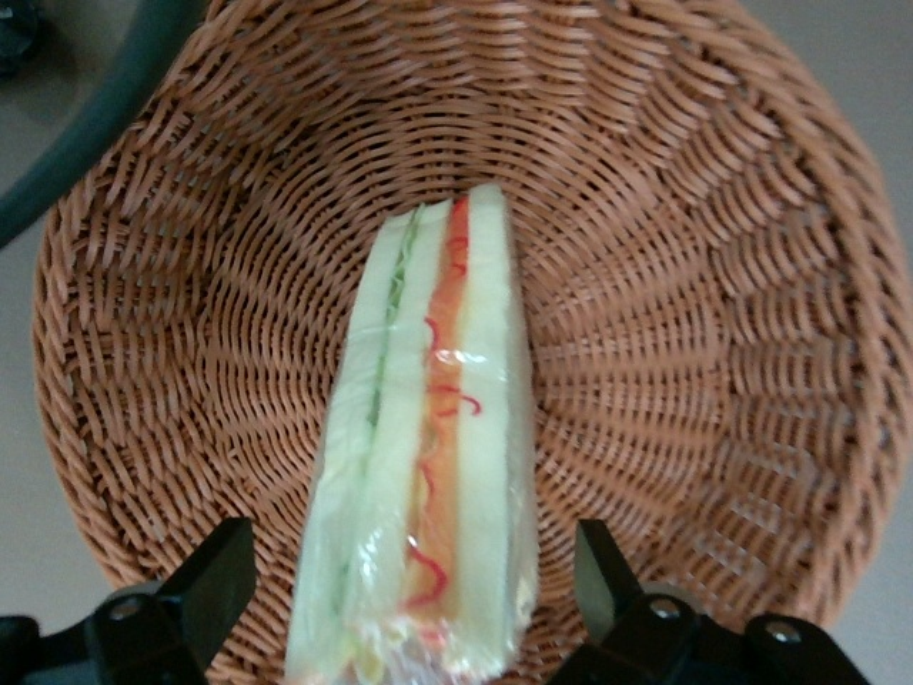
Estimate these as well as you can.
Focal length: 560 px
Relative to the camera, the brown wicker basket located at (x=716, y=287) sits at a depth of 20.3 centimeters.
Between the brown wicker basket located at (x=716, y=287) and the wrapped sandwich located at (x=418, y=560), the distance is 15.0 centimeters.
